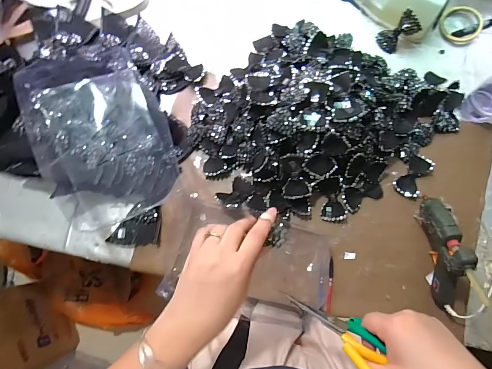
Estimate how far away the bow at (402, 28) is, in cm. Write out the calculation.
Edge pixels: (379, 48), (417, 17)
Physical span ≈ 11.1 cm
Apparent span = sqrt((417 - 379)^2 + (48 - 17)^2) = 49 px
Focal length ≈ 320 px
Depth = focal length * physical span / apparent span = 320 * 11.1 / 49 = 72.5 cm
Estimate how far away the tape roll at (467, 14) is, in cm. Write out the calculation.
Edge pixels: (438, 25), (483, 25)
Physical span ≈ 10.7 cm
Apparent span = 483 - 438 = 45 px
Depth = focal length * physical span / apparent span = 320 * 10.7 / 45 = 76.1 cm
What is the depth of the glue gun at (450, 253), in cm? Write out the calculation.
Edge pixels: (432, 197), (453, 307)
Physical span ≈ 20.9 cm
Apparent span = sqrt((453 - 432)^2 + (307 - 197)^2) = 112 px
Depth = focal length * physical span / apparent span = 320 * 20.9 / 112 = 59.7 cm
